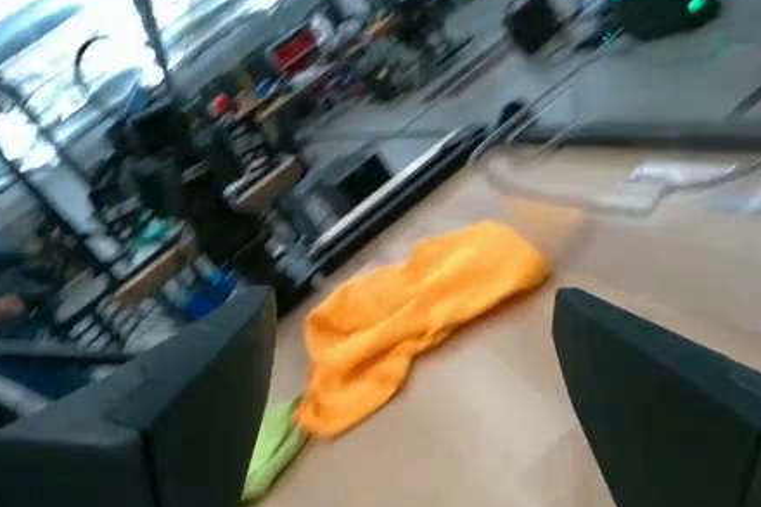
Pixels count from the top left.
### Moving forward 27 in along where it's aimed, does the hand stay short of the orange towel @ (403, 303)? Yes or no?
No.

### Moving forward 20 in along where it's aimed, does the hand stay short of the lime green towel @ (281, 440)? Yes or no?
No.

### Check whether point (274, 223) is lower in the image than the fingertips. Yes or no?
No.

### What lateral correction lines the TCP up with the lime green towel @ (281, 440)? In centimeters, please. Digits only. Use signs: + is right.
-8.9

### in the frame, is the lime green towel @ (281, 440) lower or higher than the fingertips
Lower.

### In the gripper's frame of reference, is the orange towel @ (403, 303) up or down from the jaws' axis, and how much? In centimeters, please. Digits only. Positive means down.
19.4

